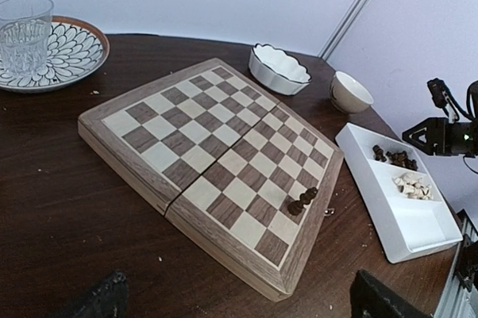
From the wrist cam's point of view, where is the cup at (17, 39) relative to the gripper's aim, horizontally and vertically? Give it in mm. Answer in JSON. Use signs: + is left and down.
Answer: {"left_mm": 265, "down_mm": -115}
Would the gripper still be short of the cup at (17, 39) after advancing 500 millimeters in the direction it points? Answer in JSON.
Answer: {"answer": false}
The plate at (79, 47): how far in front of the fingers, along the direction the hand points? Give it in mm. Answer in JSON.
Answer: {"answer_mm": 318}
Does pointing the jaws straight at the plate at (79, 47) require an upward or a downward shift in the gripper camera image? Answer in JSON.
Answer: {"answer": "up"}
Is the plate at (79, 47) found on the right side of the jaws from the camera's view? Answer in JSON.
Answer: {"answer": false}
